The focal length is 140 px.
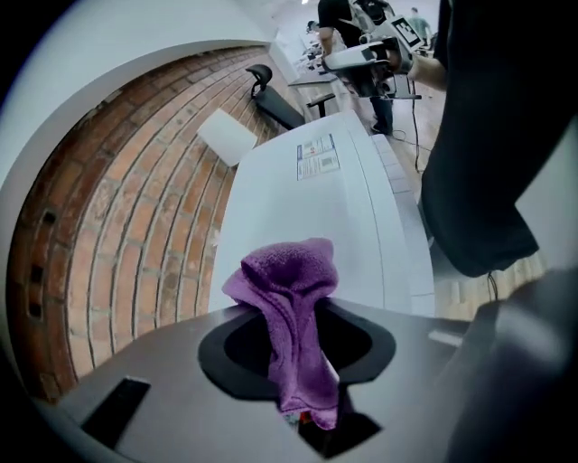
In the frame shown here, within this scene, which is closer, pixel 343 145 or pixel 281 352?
pixel 281 352

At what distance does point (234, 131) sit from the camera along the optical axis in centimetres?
38.0

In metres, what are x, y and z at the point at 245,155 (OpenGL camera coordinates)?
(-0.124, 0.197, -0.326)

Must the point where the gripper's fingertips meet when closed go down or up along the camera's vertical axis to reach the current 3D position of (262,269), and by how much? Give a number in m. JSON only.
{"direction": "up", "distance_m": 0.028}

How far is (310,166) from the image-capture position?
8.04 inches

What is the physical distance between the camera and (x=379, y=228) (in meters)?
0.13

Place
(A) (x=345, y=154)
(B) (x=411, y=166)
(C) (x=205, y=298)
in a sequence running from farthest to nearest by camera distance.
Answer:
(B) (x=411, y=166)
(C) (x=205, y=298)
(A) (x=345, y=154)

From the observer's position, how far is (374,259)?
126mm

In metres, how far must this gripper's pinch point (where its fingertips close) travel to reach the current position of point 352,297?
0.06

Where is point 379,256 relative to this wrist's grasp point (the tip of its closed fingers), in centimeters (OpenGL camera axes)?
(8.1, 2.7, -1.4)

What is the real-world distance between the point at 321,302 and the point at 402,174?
0.50 m

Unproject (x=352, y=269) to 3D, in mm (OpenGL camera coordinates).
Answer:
(63, -40, -132)

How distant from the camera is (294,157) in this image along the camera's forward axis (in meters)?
0.23

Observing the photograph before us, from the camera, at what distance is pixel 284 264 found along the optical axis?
3.67 inches

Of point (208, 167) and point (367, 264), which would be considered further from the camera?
point (208, 167)

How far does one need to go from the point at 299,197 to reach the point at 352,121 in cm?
18.3

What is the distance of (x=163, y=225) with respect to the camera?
0.969 ft

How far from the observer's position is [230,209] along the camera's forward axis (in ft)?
0.88

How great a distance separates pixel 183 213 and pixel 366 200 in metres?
0.46

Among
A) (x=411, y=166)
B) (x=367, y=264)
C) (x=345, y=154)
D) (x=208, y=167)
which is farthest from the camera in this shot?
(x=411, y=166)

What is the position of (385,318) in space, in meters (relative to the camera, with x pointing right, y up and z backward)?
(0.053, -0.050, -0.060)

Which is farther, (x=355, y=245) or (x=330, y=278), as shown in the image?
(x=355, y=245)

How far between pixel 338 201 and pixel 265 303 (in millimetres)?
140

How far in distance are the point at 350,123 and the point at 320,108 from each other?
127.6 cm

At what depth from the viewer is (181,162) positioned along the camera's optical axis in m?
0.35

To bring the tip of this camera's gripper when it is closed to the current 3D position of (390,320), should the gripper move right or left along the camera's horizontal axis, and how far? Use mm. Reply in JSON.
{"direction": "right", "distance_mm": 46}

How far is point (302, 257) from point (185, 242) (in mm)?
410
